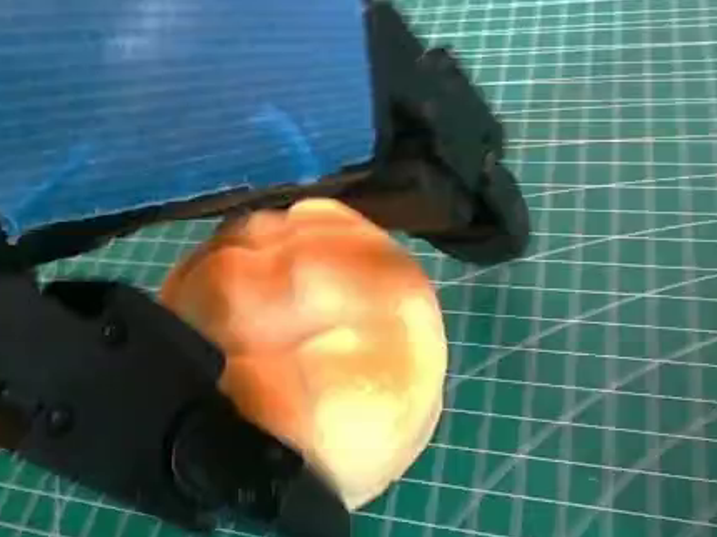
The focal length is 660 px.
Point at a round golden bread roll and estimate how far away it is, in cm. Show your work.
Pixel: (319, 309)
Edges: (220, 227), (430, 437)
Span in pixels = sqrt((430 - 220)^2 + (437 - 227)^2) = 297 px
Actual span ≈ 6.4 cm
Depth = focal length * actual span / span in pixels = 660 * 6.4 / 297 = 14.2 cm
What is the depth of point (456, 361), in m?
0.174
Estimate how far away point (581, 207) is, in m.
0.194
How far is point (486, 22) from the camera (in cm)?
25.6
